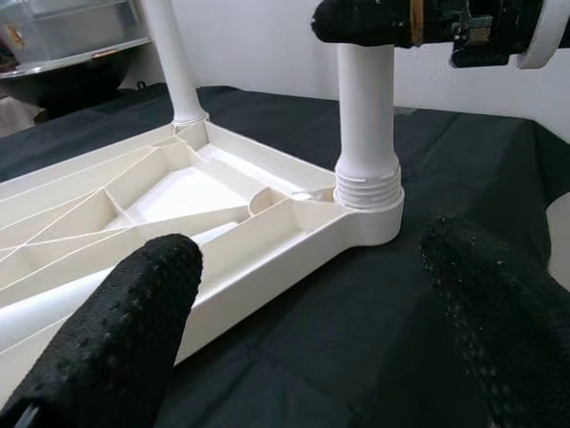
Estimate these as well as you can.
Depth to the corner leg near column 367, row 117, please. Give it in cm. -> About 22.4 cm.
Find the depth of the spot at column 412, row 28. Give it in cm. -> About 17.4 cm.
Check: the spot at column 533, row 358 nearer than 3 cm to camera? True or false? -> False.
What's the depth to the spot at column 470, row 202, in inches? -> About 11.6 in.
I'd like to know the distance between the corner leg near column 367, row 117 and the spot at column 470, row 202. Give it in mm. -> About 131 mm.
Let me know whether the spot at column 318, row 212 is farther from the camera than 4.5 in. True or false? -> True.
